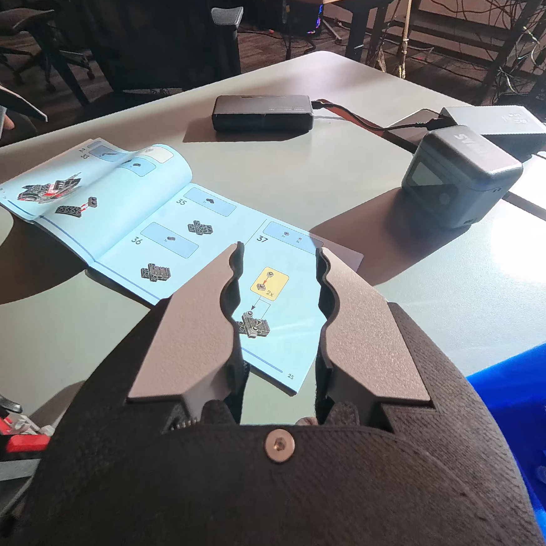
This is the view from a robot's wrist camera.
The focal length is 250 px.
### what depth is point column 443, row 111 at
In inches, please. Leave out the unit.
12.4

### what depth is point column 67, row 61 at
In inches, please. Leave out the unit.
98.3

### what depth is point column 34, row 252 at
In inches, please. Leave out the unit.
9.0

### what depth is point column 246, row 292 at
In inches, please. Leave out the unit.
7.9

